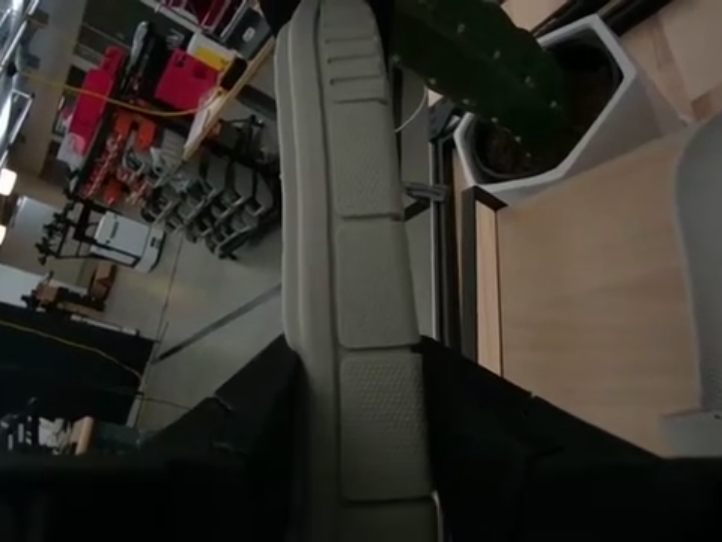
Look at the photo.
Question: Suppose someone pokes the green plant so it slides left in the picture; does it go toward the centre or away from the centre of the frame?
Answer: toward the centre

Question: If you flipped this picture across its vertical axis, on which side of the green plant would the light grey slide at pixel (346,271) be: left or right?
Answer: right

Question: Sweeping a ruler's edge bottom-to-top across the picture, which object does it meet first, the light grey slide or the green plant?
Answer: the light grey slide

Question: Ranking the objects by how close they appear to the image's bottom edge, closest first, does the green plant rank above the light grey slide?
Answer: no

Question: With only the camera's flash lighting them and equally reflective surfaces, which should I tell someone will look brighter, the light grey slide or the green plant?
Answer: the light grey slide

